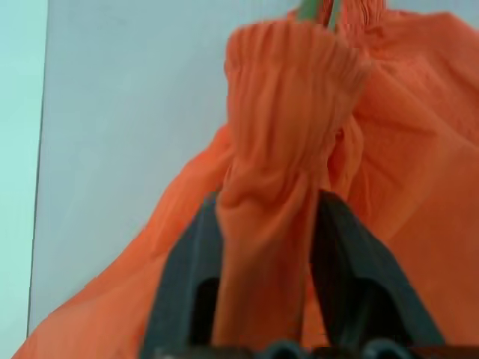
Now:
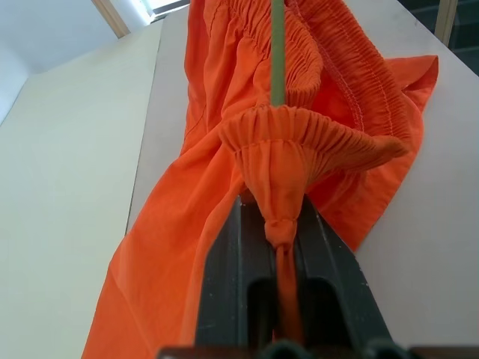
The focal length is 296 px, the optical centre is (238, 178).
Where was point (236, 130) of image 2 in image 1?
moved
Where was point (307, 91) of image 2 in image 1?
moved
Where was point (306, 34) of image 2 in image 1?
moved
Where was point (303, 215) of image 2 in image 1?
on the gripper
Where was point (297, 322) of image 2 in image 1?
on the gripper
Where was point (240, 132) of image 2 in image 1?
moved
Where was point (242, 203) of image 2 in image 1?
on the gripper
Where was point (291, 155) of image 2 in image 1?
moved
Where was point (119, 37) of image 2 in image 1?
out of view
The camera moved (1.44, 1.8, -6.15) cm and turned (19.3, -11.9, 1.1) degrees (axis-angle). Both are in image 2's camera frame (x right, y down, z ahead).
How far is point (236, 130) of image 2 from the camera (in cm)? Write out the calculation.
Same point in image 1: it moved, so can't triangulate
Depth ~ 7.0 cm
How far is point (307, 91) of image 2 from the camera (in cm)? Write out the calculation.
Same point in image 1: it moved, so can't triangulate
Depth ~ 9.5 cm
